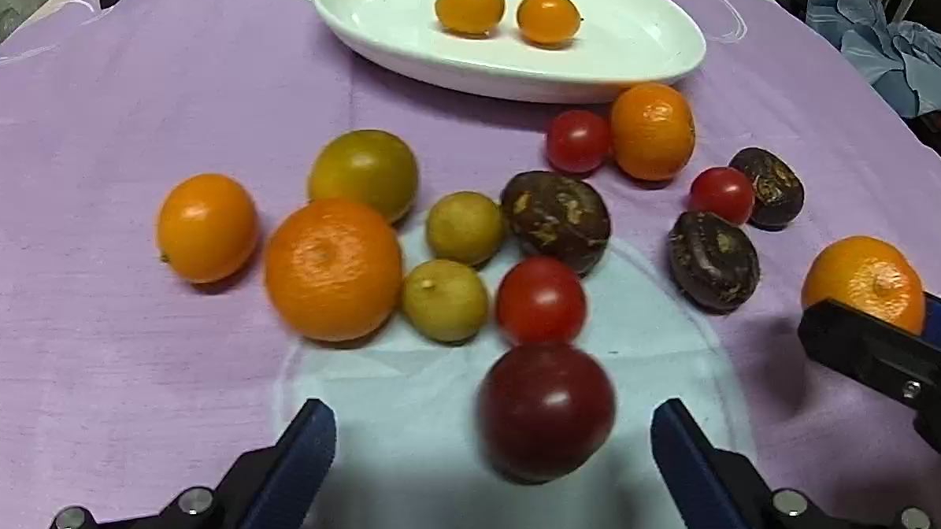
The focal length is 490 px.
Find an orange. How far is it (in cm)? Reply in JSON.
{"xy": [332, 260], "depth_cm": 13.3}
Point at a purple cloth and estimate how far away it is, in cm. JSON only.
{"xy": [91, 394], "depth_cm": 12.0}
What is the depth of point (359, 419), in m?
0.136
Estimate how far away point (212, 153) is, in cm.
19.1
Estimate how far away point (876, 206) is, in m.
0.239
